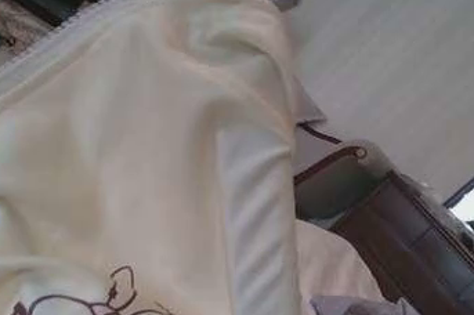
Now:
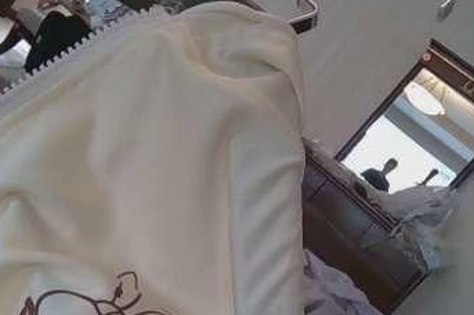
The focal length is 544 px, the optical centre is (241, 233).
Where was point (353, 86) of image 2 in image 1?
[472, 132]
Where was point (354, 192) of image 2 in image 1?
[460, 244]
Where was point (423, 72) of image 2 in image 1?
out of view
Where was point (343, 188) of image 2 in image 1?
[448, 237]
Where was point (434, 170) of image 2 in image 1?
out of view
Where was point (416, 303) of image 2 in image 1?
out of view
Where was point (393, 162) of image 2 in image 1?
out of view
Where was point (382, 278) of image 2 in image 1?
out of view
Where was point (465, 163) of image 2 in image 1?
out of view
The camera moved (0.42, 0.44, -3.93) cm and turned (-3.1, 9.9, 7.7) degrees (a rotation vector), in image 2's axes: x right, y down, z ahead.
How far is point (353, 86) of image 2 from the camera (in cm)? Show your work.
In image 1: (472, 132)
Lens distortion: small
Corrected for the turn = (472, 132) rotated by (3.1, -9.9, -7.7) degrees = (354, 85)
Disparity in x = 354 - 353 = 1 px, too small to triangulate
Estimated depth ~ 355.2 cm
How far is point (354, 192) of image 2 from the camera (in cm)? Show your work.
In image 1: (460, 244)
Lens distortion: small
Corrected for the turn = (460, 244) rotated by (3.1, -9.9, -7.7) degrees = (355, 193)
Disparity in x = 355 - 354 = 1 px, too small to triangulate
Estimated depth ~ 303.8 cm
